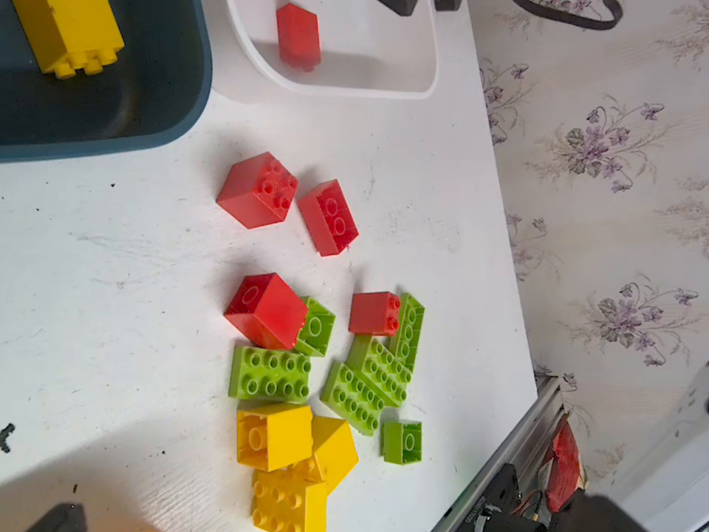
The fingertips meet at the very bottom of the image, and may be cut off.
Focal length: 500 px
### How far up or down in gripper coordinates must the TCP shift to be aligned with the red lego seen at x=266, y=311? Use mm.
down 92mm

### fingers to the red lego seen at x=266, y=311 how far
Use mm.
227mm

